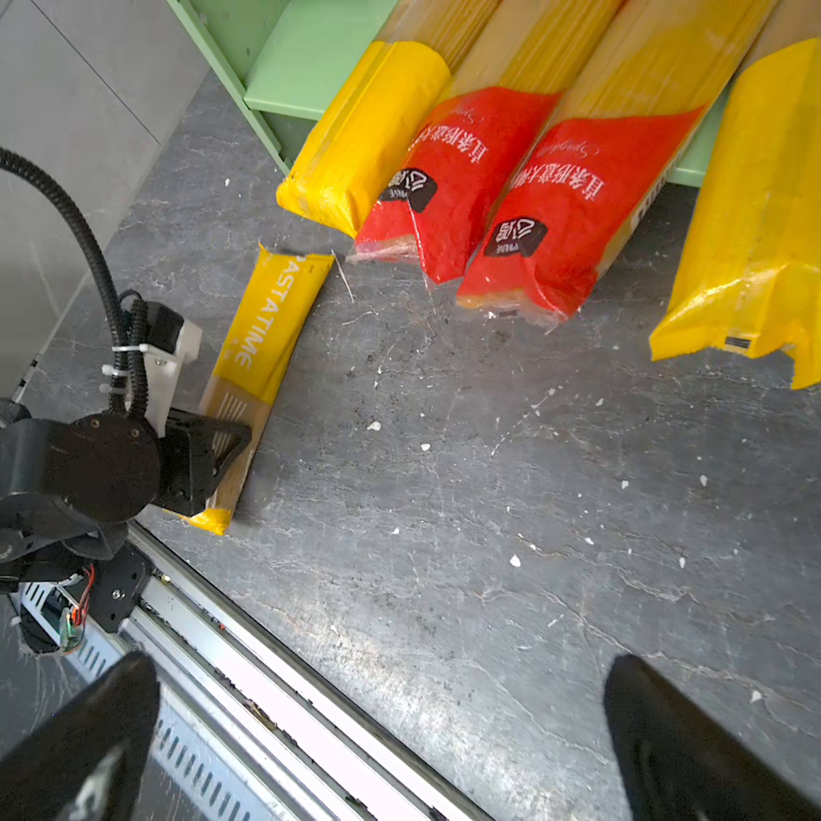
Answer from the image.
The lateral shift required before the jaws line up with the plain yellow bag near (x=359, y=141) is 2 centimetres left.
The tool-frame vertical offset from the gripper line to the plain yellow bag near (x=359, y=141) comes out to 10 centimetres up.
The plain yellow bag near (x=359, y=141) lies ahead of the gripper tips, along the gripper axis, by 29 centimetres.
